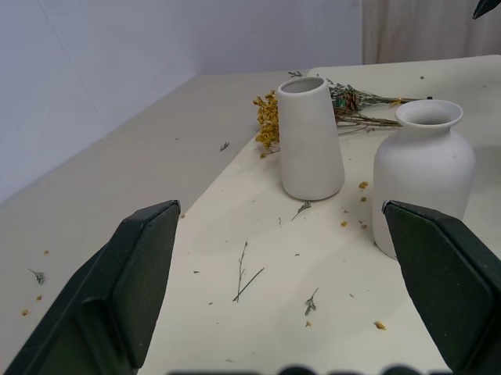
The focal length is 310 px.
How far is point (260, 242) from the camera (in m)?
0.347
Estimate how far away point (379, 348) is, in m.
0.233
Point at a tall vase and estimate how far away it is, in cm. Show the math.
Position in the image: (310, 158)
Edges: (308, 77), (314, 199)
Size in pixels = sqrt((314 - 308)^2 + (199 - 77)^2) = 122 px
Physical size: about 14.3 cm
Distance = focal length * physical size / size in pixels = 310 * 14.3 / 122 = 36.3 cm
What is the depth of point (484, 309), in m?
0.062
